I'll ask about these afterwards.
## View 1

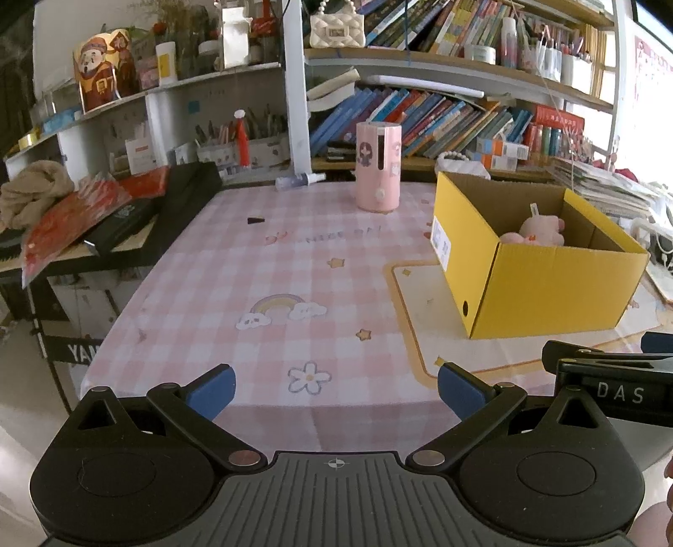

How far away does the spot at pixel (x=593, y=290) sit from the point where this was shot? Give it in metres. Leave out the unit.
0.266
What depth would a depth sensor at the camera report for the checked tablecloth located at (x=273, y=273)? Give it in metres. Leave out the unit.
0.424
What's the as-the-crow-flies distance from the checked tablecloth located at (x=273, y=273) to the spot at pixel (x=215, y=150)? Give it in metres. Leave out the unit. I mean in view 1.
0.619
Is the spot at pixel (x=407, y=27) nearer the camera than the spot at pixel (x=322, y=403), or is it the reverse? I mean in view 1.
spot at pixel (x=322, y=403)
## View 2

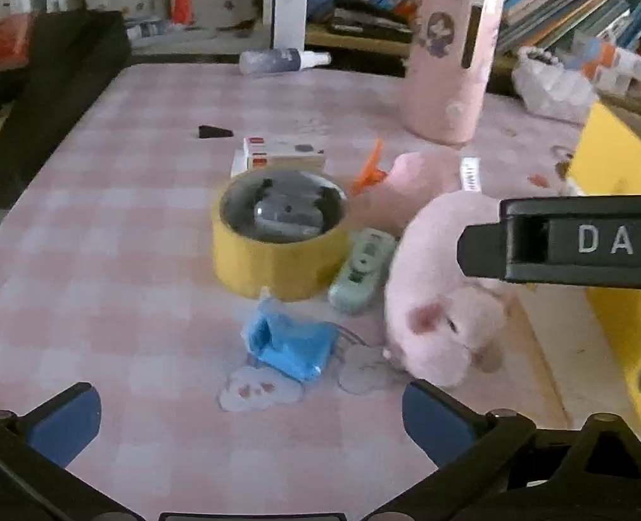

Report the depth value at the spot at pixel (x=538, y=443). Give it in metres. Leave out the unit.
0.086
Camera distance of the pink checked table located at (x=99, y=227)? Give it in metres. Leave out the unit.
0.308
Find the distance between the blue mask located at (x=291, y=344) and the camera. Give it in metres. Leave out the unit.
0.229
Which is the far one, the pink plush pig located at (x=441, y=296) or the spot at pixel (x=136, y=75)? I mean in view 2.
spot at pixel (x=136, y=75)
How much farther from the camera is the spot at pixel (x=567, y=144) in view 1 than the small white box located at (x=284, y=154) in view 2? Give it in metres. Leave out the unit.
0.351
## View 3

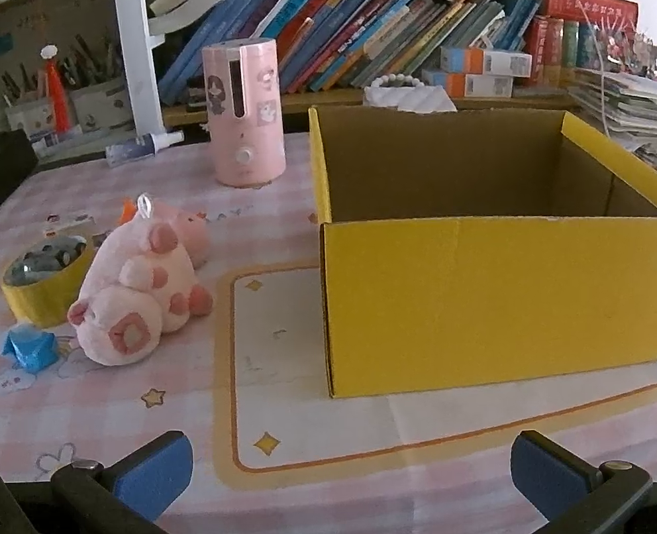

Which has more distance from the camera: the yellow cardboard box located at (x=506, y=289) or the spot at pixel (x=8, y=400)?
spot at pixel (x=8, y=400)
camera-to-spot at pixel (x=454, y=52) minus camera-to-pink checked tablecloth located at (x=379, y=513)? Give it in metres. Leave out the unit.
0.487
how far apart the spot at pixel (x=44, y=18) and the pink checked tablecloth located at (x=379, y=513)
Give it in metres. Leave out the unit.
1.074
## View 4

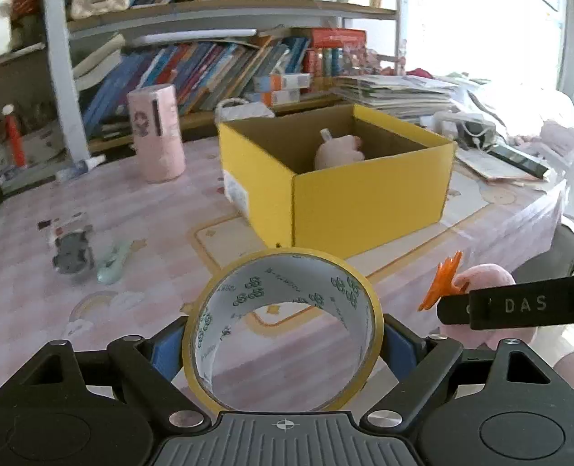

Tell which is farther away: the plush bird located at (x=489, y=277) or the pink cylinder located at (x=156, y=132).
pink cylinder
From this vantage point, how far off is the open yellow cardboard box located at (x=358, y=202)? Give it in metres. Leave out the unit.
0.344
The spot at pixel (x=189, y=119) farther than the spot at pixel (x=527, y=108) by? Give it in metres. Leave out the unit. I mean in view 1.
0.150
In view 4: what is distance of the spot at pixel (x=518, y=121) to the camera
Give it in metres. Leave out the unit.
1.571
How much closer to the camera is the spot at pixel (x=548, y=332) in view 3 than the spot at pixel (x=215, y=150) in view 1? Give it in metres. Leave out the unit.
0.545
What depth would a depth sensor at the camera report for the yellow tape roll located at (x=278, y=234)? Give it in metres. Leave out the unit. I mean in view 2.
0.267
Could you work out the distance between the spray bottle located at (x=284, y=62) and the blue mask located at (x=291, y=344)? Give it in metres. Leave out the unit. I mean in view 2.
0.429
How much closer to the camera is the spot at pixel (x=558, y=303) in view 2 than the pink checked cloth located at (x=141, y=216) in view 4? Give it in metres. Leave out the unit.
0.159
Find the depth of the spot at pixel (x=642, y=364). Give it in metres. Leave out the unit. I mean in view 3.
0.297
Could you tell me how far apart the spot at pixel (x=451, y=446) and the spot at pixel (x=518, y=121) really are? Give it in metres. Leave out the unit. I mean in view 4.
2.133
